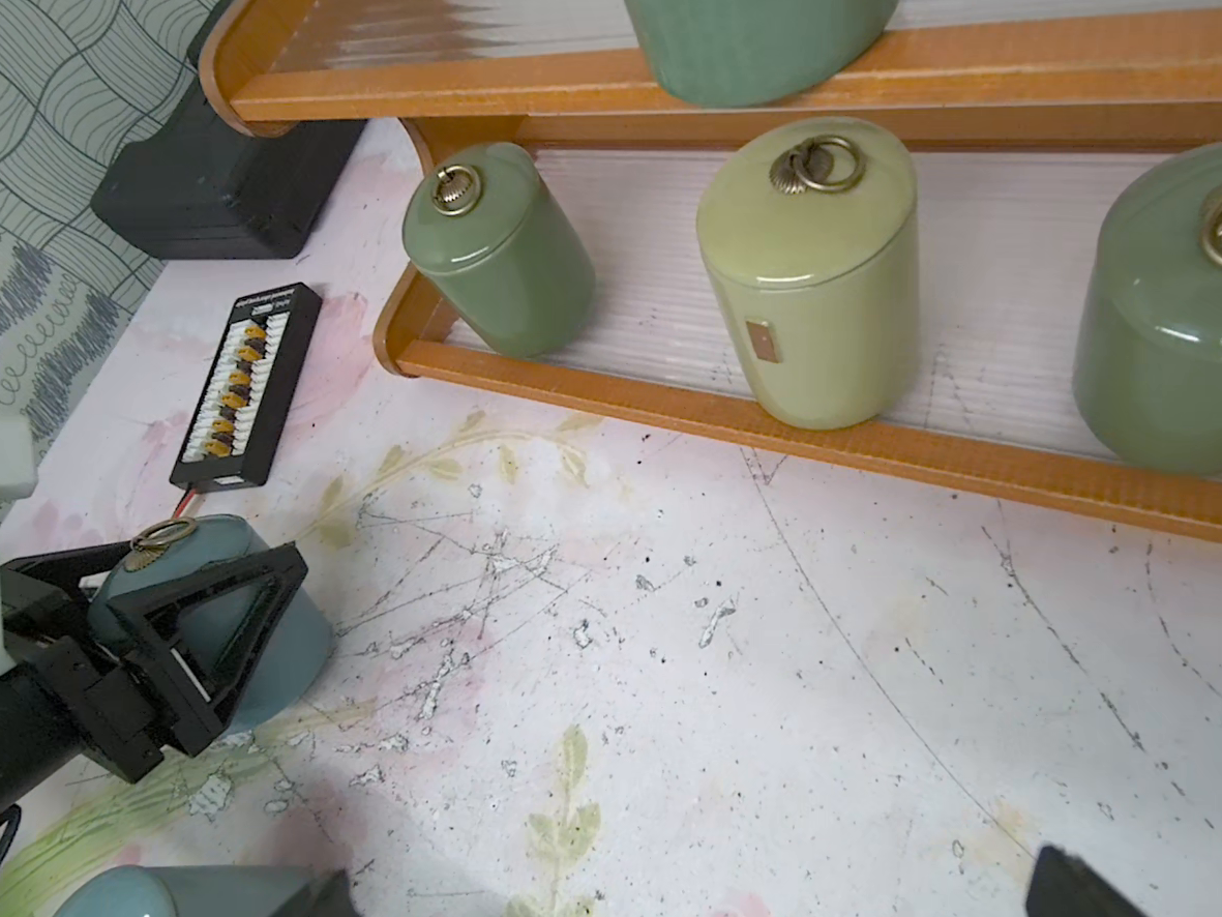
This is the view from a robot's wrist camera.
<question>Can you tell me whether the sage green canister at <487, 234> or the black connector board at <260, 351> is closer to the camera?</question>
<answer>sage green canister</answer>
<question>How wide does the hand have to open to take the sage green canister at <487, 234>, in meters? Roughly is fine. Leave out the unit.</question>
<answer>0.07</answer>
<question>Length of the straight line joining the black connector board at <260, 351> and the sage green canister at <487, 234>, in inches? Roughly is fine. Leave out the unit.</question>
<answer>11</answer>
